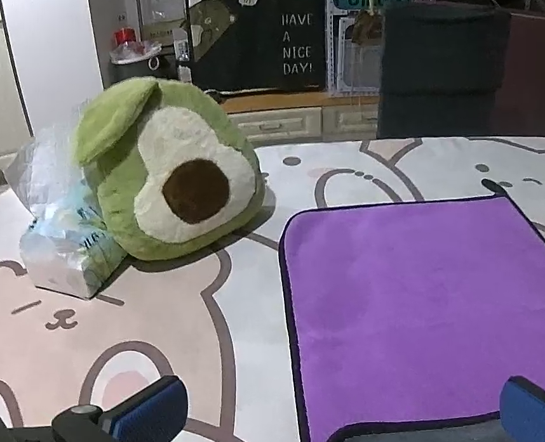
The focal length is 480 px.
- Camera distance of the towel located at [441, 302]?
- roughly 16.0 in
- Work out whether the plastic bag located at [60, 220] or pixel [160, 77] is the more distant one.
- pixel [160, 77]
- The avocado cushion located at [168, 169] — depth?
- roughly 18.0 in
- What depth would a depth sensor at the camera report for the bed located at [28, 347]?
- roughly 16.1 in
